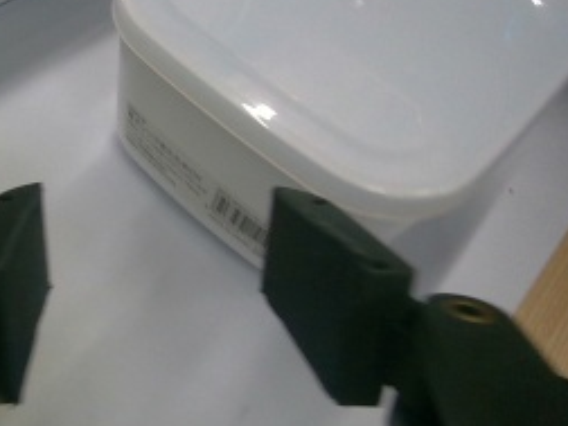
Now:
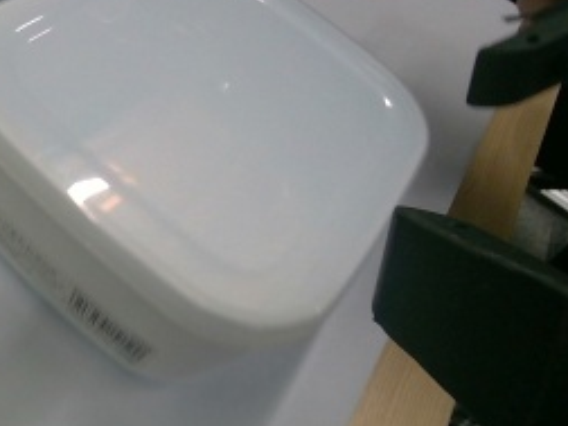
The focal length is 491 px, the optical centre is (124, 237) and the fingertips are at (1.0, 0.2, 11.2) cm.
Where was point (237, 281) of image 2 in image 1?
[386, 160]
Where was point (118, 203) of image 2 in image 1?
[279, 109]
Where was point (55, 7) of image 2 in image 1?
out of view
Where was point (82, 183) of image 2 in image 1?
[246, 93]
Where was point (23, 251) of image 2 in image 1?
[171, 162]
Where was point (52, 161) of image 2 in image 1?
[218, 76]
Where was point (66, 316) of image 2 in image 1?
[203, 222]
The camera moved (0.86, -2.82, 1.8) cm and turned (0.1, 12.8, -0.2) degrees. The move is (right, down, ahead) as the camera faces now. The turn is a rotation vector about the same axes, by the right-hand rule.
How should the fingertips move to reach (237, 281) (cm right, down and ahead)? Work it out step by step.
In image 1: (386, 160)
Lens distortion: small
Corrected for the turn = (386, 160) rotated by (-0.1, -12.8, 0.2) degrees = (258, 168)
Parallax in y = 168 - 281 = -113 px
Pixels from centre = 168 - 237 = -69 px
Depth = (focal length * move down - pixels from centre * move ahead) / parallax = (491 * (-2.82) - (-69) * 1.8) / (-113) = (-1384.62 - (-124.2)) / (-113) = -1260.42 / (-113) = 11.2 cm
Right of the camera = (x - centre x) * depth / focal length = (237 - 124) * 11.2 / 491 = 2.6 cm
Down from the camera = (y - centre y) * depth / focal length = (281 - 237) * 11.2 / 491 = 1.0 cm
Offset = (right, down, depth) - fingertips = (2.6, 1.0, 11.2) - (1.0, 0.2, 11.2) = (1.6, 0.8, 0.0) cm
Would the fingertips close on that exact spot? yes
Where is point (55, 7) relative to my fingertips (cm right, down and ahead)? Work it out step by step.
In image 1: out of view, so can't triangulate
Depth ≈ 13.3 cm
Right of the camera = (x - centre x) * depth / focal length = (55 - 124) * 13.3 / 491 = -1.9 cm
Down from the camera = (y - centre y) * depth / focal length = (7 - 237) * 13.3 / 491 = -6.2 cm
Offset = (right, down, depth) - fingertips = (-1.9, -6.2, 13.3) - (1.0, 0.2, 11.2) = (-2.9, -6.4, 2.1) cm
Would the fingertips close on that exact spot? no
